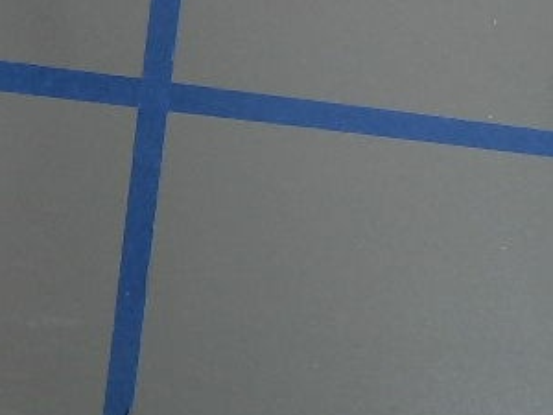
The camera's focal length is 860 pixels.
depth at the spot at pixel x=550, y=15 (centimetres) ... 31.1
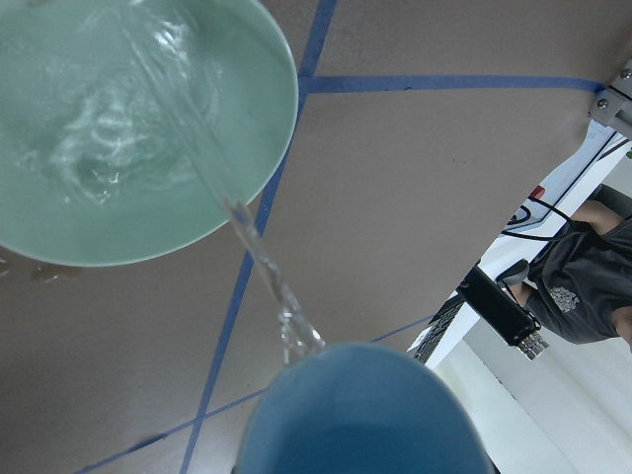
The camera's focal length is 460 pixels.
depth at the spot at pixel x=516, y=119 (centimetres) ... 39.3
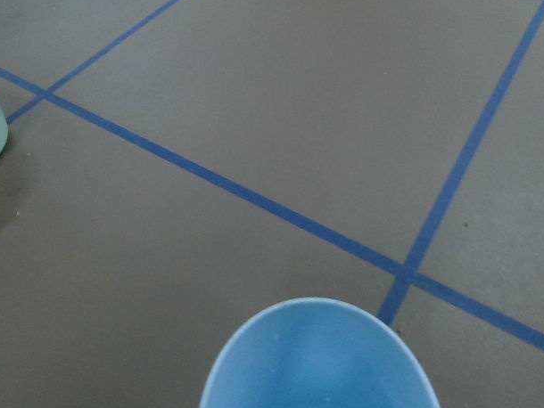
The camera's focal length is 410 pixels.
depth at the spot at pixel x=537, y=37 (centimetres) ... 40.5
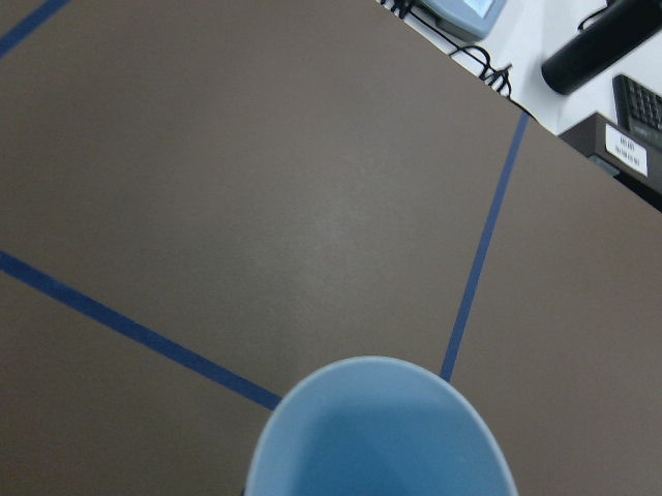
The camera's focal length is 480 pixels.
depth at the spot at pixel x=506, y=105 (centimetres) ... 51.6
